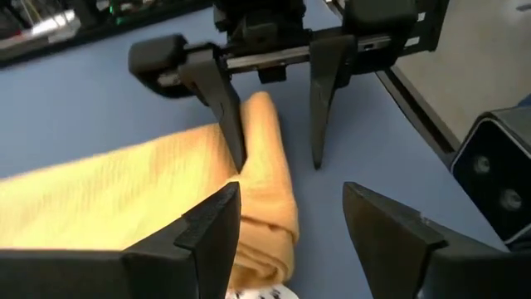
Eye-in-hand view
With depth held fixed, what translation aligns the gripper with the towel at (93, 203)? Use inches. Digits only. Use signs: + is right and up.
(-5.5, -1.9)
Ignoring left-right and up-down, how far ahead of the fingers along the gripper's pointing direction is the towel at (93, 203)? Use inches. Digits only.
3.0
